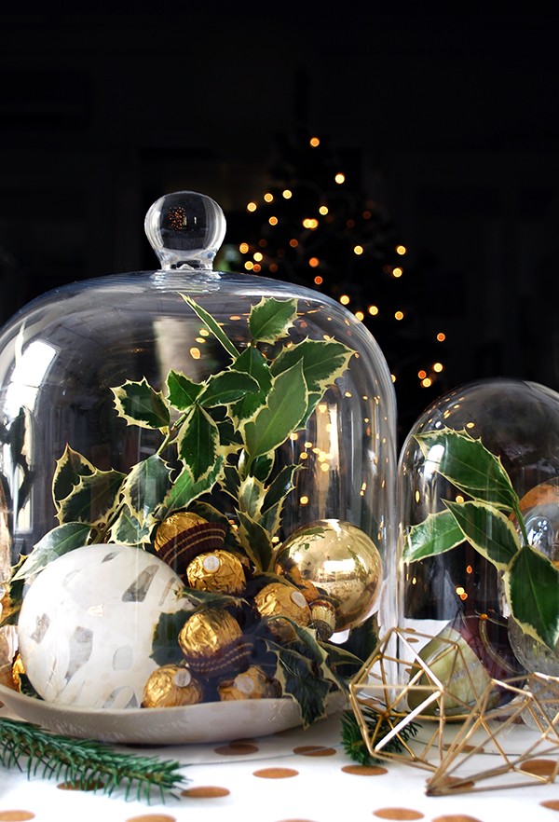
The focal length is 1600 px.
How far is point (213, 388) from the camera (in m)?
0.768
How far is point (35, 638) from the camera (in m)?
0.760
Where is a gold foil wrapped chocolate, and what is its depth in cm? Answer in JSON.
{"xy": [214, 643], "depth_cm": 74.2}
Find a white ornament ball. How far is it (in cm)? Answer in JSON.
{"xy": [96, 624], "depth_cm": 74.6}
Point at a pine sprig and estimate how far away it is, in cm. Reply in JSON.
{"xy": [372, 724], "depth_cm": 76.8}
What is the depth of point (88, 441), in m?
0.796
